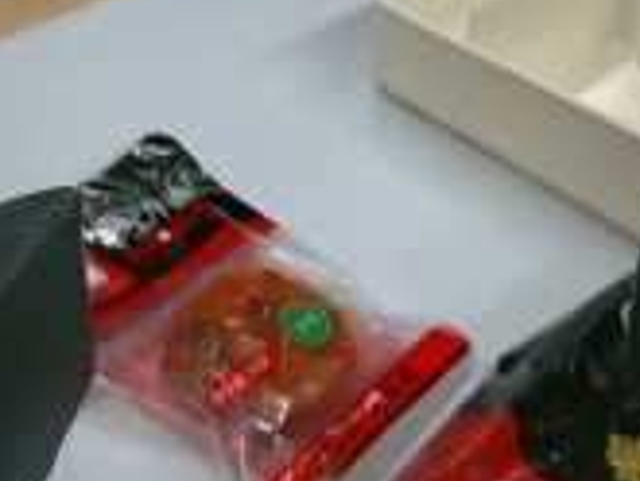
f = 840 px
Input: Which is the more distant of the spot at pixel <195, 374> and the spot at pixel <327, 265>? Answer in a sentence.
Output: The spot at pixel <327, 265> lies farther out.
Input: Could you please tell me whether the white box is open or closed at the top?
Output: The white box is open at the top.
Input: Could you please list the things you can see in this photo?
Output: There is a clear, red and black snack packet, a white box, another dark and red package, and dark gripper-like parts on a pale surface.
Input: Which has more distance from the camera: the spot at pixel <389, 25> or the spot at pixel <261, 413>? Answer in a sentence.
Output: I think the spot at pixel <389, 25>.
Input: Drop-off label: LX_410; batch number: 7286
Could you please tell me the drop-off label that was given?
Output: It is LX_410.
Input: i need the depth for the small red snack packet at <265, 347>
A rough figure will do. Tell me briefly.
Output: Roughly 26 cm from the viewpoint.
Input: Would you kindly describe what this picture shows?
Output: A slightly blurry close-up shows a packaged round, reddish-brown food item lying on a pale surface, with part of a white box behind it and dark shapes at the edges.
